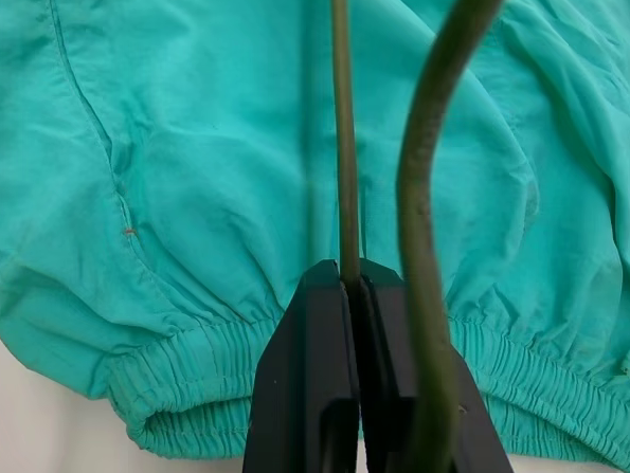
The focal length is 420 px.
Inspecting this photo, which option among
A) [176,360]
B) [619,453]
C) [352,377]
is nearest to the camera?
[352,377]

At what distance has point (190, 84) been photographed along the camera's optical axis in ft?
0.463

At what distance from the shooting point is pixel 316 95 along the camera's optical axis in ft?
0.491

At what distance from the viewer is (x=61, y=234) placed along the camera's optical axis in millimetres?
114

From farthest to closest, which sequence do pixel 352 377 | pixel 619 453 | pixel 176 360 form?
pixel 619 453
pixel 176 360
pixel 352 377

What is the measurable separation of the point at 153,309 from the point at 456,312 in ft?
0.342

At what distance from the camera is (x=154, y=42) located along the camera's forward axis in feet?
0.465

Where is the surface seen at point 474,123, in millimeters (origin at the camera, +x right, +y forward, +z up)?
(62, 162, 44)

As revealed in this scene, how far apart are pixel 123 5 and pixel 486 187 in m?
0.147

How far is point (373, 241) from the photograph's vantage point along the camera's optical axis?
5.72 inches

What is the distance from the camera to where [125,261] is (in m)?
0.117

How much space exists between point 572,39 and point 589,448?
0.176 m

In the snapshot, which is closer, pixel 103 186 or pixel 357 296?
pixel 357 296

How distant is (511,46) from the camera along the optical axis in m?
0.186

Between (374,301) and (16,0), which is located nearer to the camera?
(374,301)

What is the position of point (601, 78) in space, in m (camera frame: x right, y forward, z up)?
(0.129, 0.190, 0.071)

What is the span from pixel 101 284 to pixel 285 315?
0.228 ft

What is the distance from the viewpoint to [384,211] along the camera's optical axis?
0.479ft

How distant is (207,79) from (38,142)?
57 mm

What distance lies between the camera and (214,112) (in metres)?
0.141

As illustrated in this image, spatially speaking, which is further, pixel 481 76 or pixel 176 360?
pixel 481 76

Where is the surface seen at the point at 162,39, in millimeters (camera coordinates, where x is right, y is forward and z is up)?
(-53, 143, 69)

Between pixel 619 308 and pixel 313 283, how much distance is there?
16.7 cm
